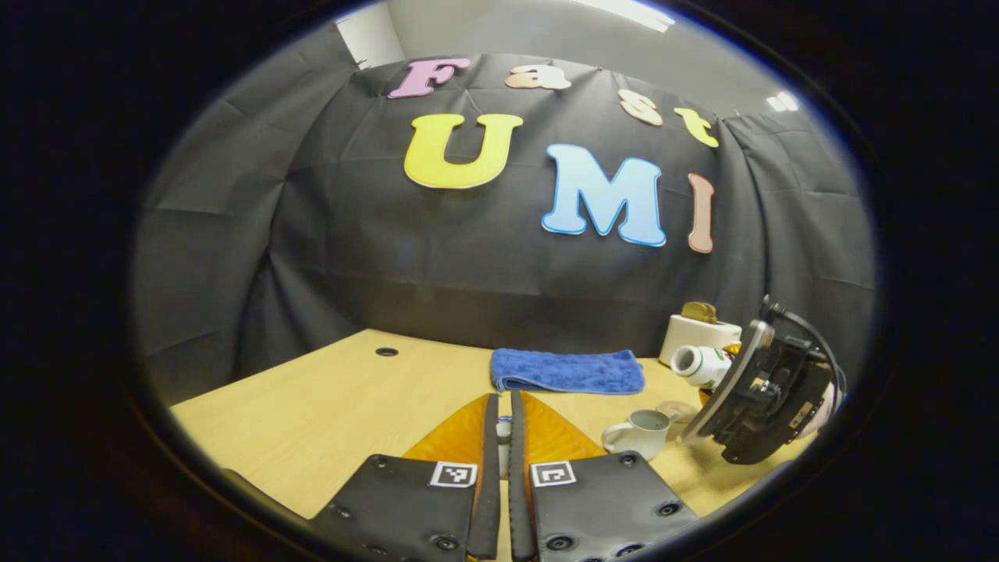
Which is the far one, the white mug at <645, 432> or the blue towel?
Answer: The blue towel.
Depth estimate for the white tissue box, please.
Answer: 58.6 cm.
